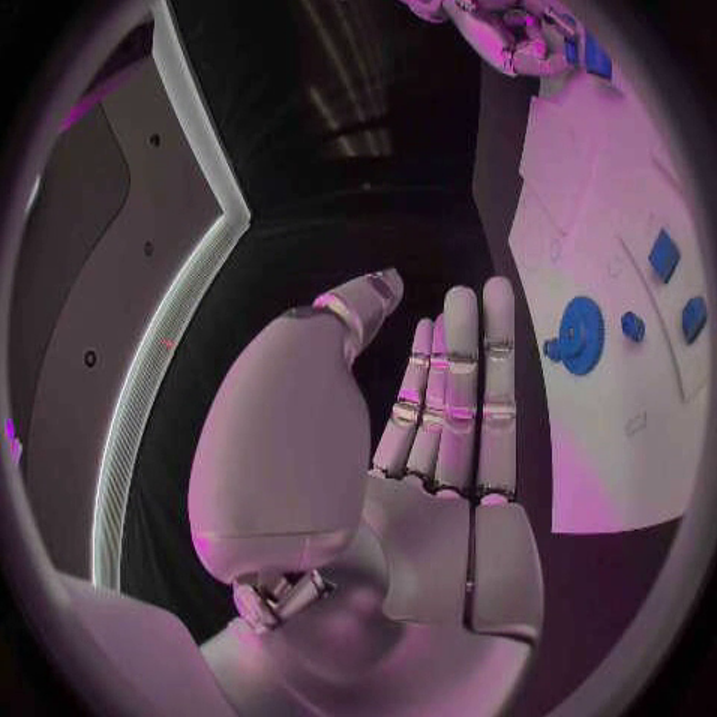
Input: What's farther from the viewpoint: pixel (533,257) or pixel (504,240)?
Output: pixel (504,240)
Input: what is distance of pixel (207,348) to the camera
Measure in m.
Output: 0.796m
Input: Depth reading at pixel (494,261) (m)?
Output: 0.411m
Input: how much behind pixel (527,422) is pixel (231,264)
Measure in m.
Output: 0.832m
